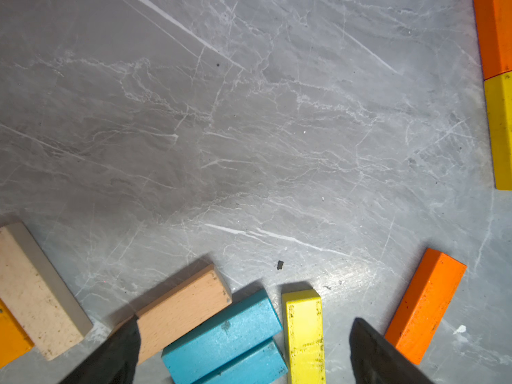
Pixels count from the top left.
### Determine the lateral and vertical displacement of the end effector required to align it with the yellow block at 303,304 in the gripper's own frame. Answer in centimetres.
4 right, 6 down

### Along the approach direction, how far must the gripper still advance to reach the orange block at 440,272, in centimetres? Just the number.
8

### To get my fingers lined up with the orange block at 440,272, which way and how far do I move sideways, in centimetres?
16 right

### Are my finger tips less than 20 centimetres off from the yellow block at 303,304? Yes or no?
yes

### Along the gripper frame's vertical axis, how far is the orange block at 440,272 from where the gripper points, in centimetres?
5 down

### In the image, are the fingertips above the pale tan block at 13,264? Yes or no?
no

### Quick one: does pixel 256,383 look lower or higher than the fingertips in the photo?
lower

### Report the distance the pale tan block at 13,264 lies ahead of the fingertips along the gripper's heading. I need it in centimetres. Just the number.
6

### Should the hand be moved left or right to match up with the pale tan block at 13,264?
left

